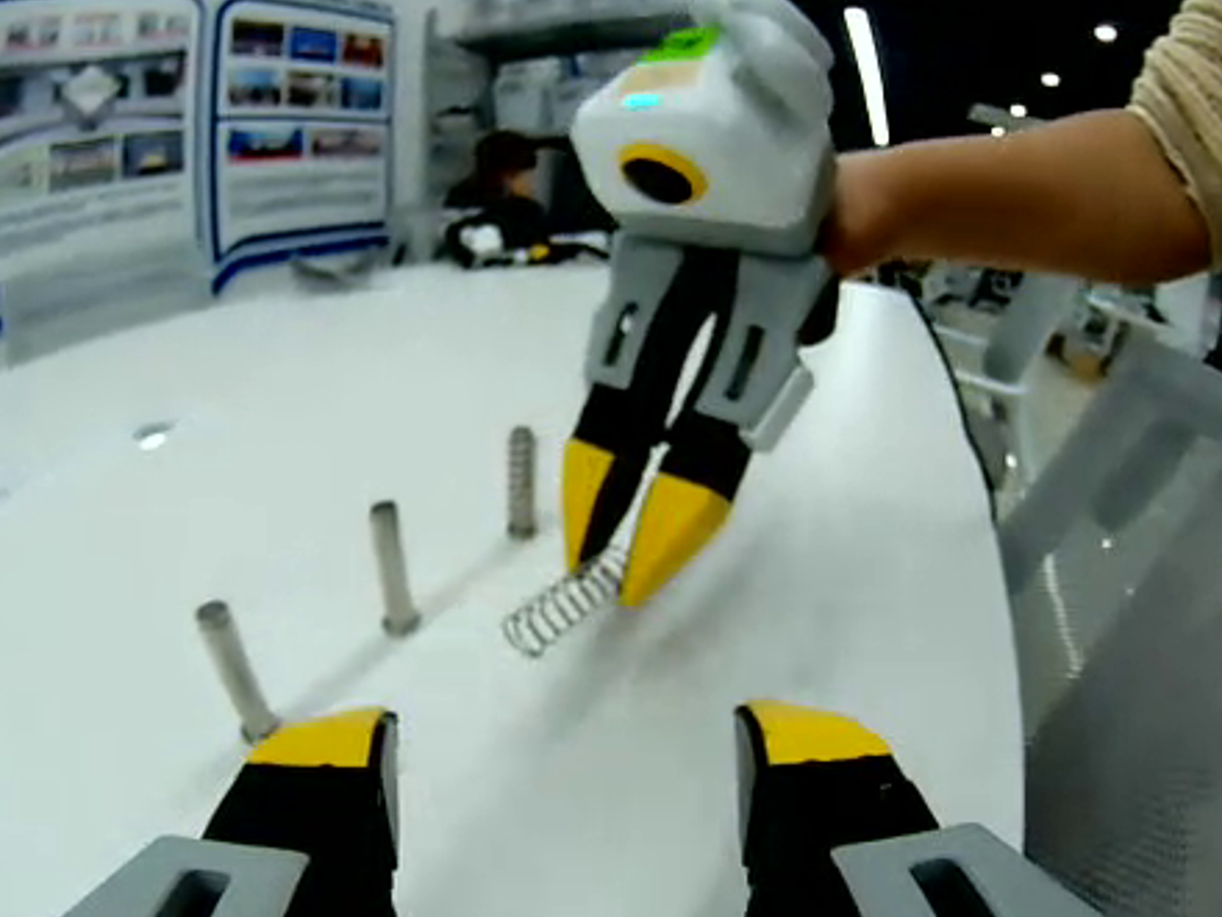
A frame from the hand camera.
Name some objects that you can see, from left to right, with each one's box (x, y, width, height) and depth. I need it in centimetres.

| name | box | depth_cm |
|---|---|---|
| gray mesh chair | [0, 245, 211, 119] | 70.7 |
| gray metal rod | [197, 600, 84, 142] | 14.6 |
| gray mesh chair | [289, 247, 103, 45] | 101.1 |
| gray metal rod | [369, 500, 50, 136] | 22.5 |
| gray metal rod | [508, 425, 31, 117] | 29.6 |
| gray mesh chair | [936, 272, 147, 214] | 100.9 |

